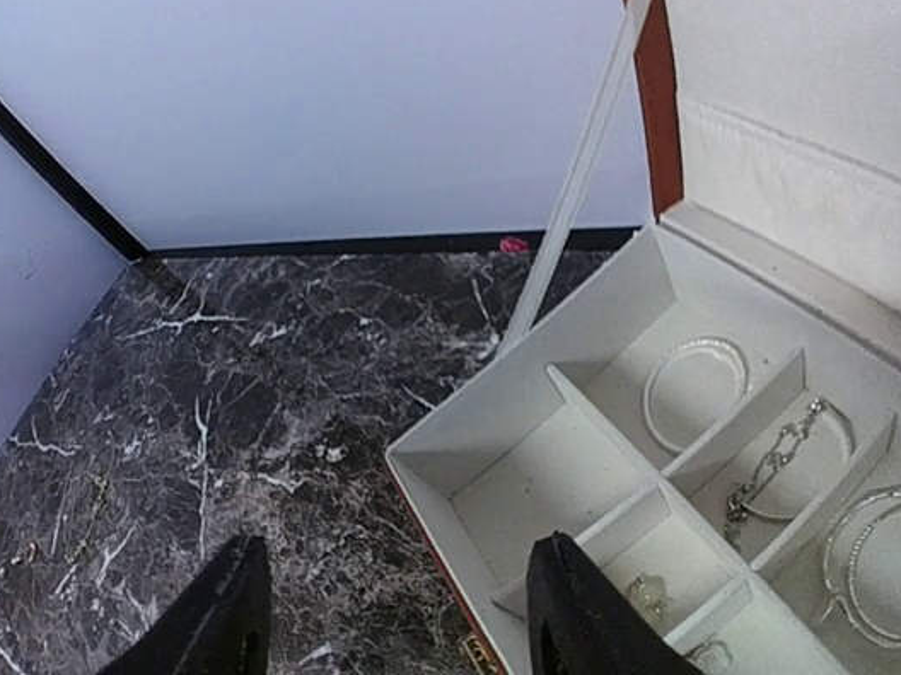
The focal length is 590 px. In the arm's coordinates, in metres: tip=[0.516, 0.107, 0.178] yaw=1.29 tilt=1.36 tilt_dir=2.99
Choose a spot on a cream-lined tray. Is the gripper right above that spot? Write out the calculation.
Cream-lined tray: at (543, 449)
Going straight down, the gripper lands at: (612, 669)
Error right in the picture ≈ -0.013 m
Error up in the picture ≈ 0.114 m
Picture right, in the arm's axes = (cos(yaw), sin(yaw)) = (cos(1.29), sin(1.29)) = (0.277, 0.961)
Picture up, in the arm's axes = (-sin(yaw), cos(yaw)) = (-0.961, 0.277)
Move = error right × picture right + error up × picture up = -0.013 × (0.277, 0.961) + 0.114 × (-0.961, 0.277) = (-0.113, 0.019) m
New position = tip + move = (0.516, 0.107) + (-0.113, 0.019) = (0.403, 0.126) m
Length of the move = √((-0.113)² + 0.019²) = 0.115 m
Lined up (within 0.02 m)? 0.115 ≥ 0.02, so no
